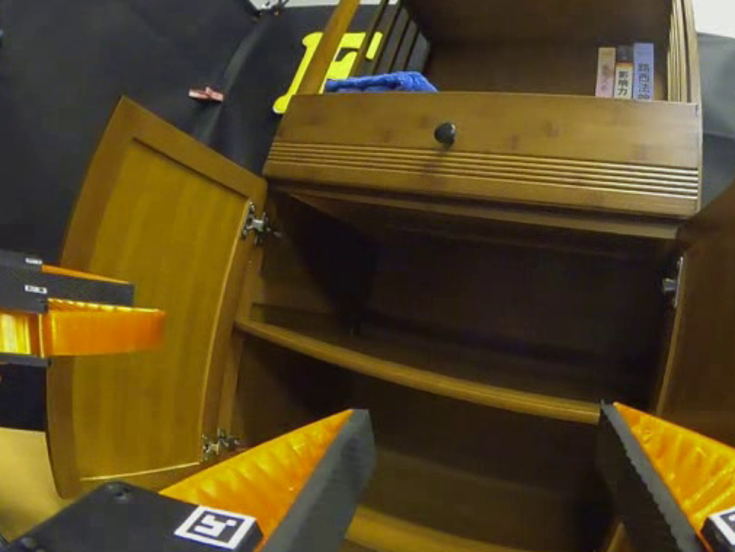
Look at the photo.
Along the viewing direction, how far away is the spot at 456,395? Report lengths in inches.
19.9 in

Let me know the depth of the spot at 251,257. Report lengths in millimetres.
670 mm

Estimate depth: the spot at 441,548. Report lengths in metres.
0.608 m

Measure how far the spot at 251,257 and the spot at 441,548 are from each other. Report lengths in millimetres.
568 mm

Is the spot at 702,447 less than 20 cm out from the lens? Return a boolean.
true

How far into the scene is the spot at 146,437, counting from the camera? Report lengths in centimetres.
53.9 cm

